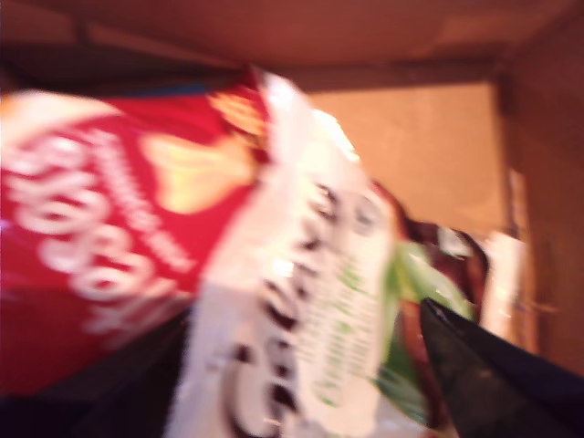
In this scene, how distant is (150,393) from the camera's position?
0.313ft

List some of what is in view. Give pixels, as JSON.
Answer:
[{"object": "white Galaxy bag", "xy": [301, 301]}, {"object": "red-and-white bag", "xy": [92, 237]}]

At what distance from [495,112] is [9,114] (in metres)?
0.178

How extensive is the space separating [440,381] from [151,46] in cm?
14.3

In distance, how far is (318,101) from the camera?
0.568ft

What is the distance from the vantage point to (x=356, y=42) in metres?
0.158

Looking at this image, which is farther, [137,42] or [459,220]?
[459,220]

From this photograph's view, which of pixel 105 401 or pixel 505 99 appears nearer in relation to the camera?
pixel 105 401

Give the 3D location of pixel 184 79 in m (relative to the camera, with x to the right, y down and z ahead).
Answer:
(-0.046, -0.059, 0.169)

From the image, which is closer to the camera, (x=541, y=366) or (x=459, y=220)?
(x=541, y=366)

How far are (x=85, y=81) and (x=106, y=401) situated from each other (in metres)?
0.132

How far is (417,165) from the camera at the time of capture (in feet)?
0.582

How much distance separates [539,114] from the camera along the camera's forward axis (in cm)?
16.1

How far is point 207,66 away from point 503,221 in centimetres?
14.1

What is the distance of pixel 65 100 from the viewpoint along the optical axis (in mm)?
102

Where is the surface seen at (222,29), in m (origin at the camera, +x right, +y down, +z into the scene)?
(-0.026, -0.065, 0.139)

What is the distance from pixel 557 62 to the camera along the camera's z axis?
147mm

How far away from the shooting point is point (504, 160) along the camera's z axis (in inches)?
7.16
